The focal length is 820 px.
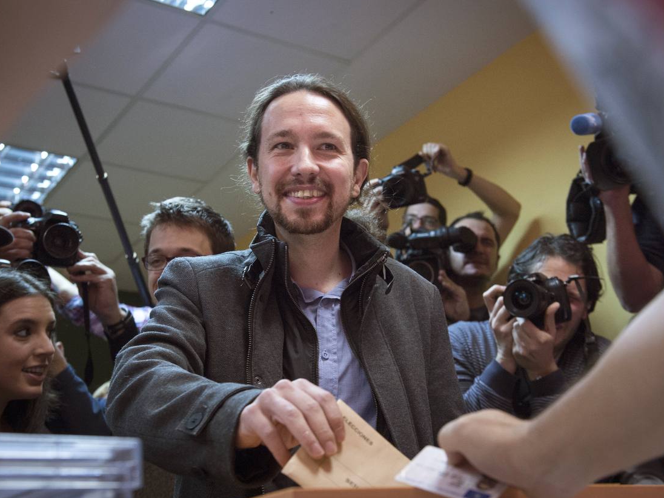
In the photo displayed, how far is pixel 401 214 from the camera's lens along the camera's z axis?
12.0ft

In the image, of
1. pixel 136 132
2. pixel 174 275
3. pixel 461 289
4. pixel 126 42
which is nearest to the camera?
pixel 174 275

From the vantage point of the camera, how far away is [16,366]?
1.79 metres

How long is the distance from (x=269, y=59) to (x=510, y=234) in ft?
3.72

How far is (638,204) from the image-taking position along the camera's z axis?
6.88 feet

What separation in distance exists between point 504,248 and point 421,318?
1818 millimetres

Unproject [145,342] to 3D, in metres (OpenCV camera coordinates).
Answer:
(-0.25, 0.13, 1.10)

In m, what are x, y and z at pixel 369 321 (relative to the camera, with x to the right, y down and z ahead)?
(0.06, 0.11, 1.28)

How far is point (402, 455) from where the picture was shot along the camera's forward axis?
0.76 metres

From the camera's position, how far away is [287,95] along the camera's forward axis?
1.47m

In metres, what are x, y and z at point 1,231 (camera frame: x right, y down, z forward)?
(-0.81, -0.04, 2.02)

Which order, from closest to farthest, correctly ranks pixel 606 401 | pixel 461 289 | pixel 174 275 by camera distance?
1. pixel 606 401
2. pixel 174 275
3. pixel 461 289

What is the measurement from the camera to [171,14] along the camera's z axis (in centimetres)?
289

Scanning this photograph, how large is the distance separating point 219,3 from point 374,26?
56 centimetres

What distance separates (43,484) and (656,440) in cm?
34

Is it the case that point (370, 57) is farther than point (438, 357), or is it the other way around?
point (370, 57)

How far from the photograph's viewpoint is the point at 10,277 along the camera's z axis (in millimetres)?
1885

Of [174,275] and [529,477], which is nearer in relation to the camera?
[529,477]

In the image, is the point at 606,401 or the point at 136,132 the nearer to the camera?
the point at 606,401

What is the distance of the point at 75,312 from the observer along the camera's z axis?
2.43m

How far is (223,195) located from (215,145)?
528 mm

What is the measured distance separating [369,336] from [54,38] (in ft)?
3.05

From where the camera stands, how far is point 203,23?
295 centimetres
